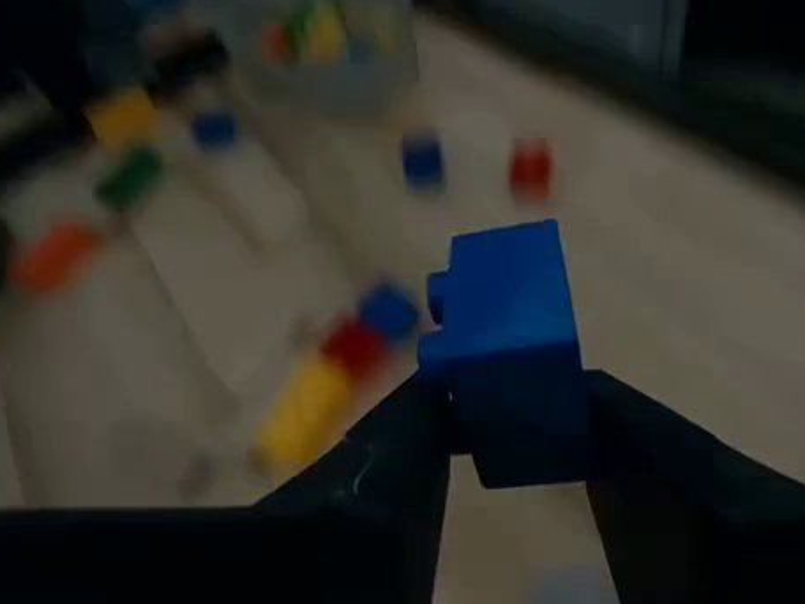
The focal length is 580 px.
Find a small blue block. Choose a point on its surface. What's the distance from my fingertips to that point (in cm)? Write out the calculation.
Where the fingertips would meet: pixel (519, 388), depth: about 10.9 cm
Small blue block: pixel (385, 311), depth: about 38.1 cm
Ahead = object depth - fingertip depth = 38.1 - 10.9 = 27.2 cm
Right of the fingertips: about -6.2 cm
Down from the fingertips: about -0.4 cm
Distance = sqrt(ahead^2 + right^2 + down^2) = sqrt(27.2^2 + (-6.2)^2 + (-0.4)^2) = 27.9 cm
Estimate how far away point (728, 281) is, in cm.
37.1
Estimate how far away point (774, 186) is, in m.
0.412
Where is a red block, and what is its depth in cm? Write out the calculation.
Location: (355, 347)
Edge pixels: (335, 329), (378, 369)
Span in the image = sqrt((378 - 335)^2 + (369 - 329)^2) = 59 px
Physical span: about 3.8 cm
Depth = focal length * physical span / span in the image = 580 * 3.8 / 59 = 37.4 cm
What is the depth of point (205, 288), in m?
0.453
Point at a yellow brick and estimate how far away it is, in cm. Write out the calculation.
Location: (124, 115)
Edge pixels: (94, 130), (155, 106)
Span in the image = sqrt((155 - 94)^2 + (130 - 106)^2) = 66 px
Physical span: about 6.7 cm
Depth = focal length * physical span / span in the image = 580 * 6.7 / 66 = 58.9 cm
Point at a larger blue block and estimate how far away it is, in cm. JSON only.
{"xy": [500, 354], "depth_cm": 8.4}
